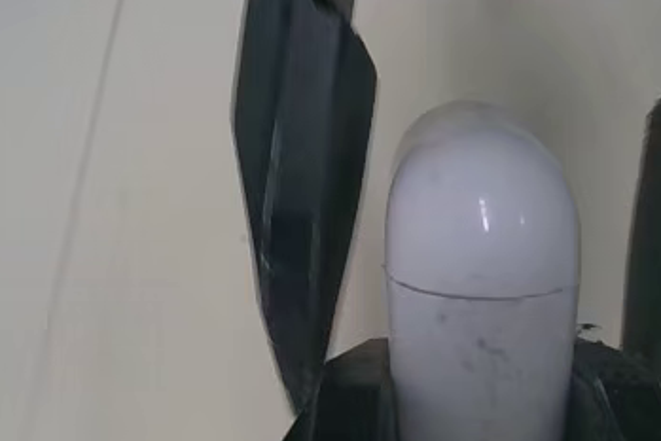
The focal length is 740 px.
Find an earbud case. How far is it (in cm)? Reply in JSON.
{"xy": [483, 318], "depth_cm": 7.4}
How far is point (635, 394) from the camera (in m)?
0.07
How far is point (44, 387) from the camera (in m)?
0.26
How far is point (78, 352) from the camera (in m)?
0.27
